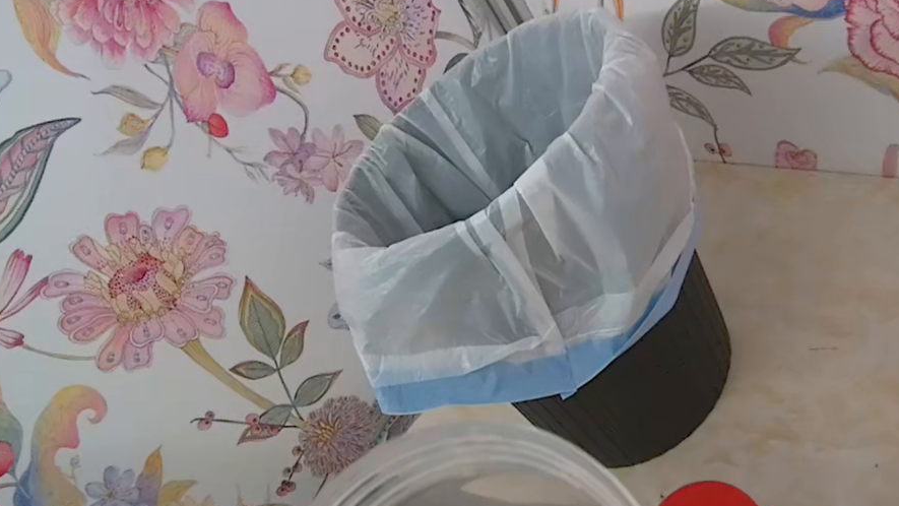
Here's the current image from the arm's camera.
- Edge to edge, how wide is the white bag at (512, 214)? I need it in cm. A rough figure will do.
- approx. 23 centimetres
